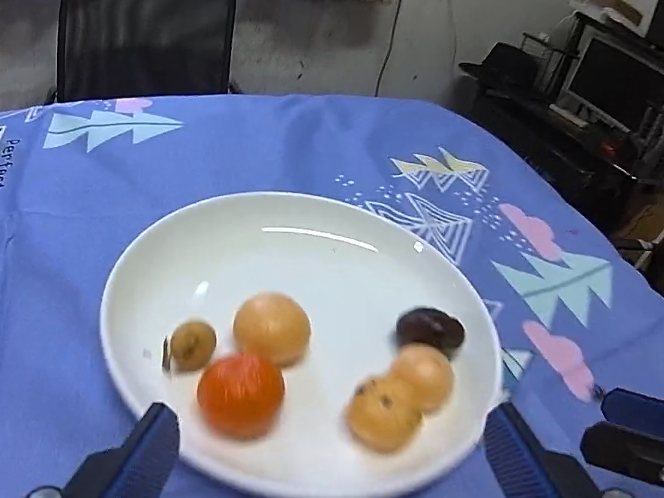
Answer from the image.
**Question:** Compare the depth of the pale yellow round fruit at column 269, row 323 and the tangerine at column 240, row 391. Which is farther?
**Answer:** The pale yellow round fruit.

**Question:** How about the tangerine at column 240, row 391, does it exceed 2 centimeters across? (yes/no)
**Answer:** Yes.

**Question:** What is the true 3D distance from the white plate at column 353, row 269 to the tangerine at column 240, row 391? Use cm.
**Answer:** About 17.1 centimeters.

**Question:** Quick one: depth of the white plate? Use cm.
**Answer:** About 36.6 centimeters.

